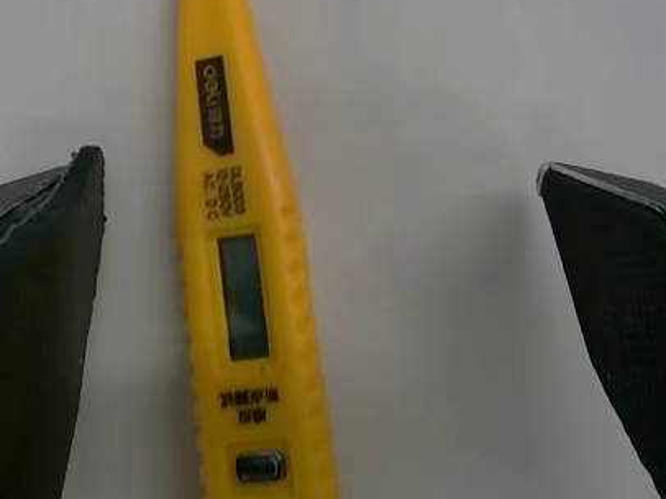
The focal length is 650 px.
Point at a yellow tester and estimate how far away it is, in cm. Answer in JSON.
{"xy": [232, 260], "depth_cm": 9.3}
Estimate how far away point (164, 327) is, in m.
0.097
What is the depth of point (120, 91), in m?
0.105
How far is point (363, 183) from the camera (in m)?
0.105
